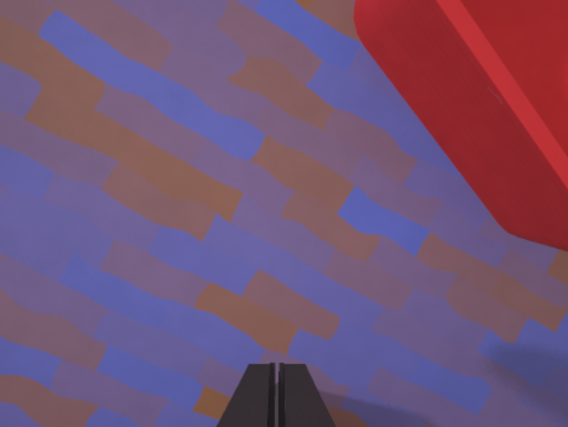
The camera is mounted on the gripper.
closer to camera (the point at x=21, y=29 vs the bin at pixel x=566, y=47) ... point at x=21, y=29
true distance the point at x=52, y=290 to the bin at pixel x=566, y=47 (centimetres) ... 23.7
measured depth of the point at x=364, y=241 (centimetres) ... 17.3
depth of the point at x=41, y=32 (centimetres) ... 14.0
